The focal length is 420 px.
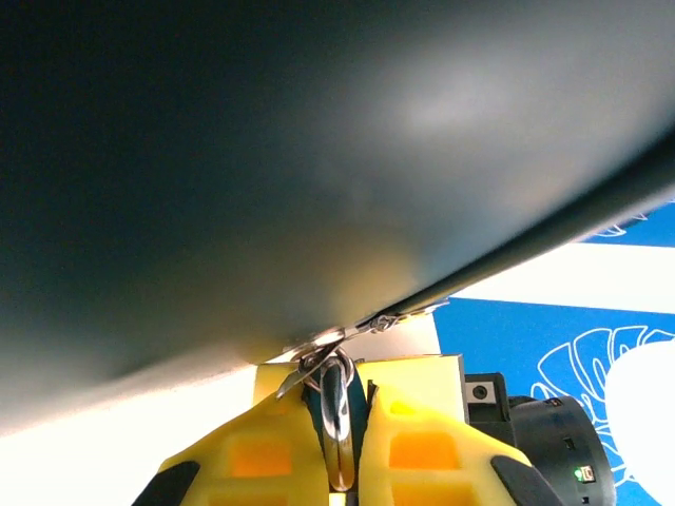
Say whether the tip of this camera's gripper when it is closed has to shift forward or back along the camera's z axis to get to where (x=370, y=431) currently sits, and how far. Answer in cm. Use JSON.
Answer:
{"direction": "back", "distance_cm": 2.4}

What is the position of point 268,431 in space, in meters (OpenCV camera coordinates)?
(-0.012, 0.031, 0.071)

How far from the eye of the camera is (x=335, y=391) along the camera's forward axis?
77 millimetres

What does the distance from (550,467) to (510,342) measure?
0.488 m

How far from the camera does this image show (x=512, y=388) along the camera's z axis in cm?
63.4

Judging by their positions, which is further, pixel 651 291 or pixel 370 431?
pixel 651 291

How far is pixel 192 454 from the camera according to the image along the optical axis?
6.3 cm

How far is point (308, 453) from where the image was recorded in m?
0.064

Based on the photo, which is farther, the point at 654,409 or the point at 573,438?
the point at 654,409

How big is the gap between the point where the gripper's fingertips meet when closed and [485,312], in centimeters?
64.2

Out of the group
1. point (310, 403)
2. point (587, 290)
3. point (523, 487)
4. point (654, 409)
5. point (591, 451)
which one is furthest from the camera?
point (587, 290)

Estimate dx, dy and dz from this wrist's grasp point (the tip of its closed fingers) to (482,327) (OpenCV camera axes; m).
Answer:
(0.233, 0.091, 0.582)

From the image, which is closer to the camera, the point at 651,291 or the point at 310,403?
the point at 310,403

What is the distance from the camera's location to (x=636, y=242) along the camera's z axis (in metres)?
0.693

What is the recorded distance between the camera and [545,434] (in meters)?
0.215

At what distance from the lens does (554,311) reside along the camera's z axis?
67.0 cm

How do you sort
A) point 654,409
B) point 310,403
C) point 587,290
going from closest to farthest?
1. point 310,403
2. point 654,409
3. point 587,290

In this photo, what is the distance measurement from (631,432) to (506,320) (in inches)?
8.84

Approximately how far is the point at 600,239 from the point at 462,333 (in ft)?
0.956

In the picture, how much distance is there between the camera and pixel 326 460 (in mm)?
63

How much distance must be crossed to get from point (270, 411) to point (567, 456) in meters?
0.196

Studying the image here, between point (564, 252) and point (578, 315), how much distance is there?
11.0 cm

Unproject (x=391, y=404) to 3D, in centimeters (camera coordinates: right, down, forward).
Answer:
(1.0, 3.0, 8.0)

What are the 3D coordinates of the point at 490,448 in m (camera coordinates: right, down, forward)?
(0.024, 0.031, 0.064)

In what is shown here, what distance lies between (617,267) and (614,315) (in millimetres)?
84

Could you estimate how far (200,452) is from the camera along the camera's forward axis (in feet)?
0.208
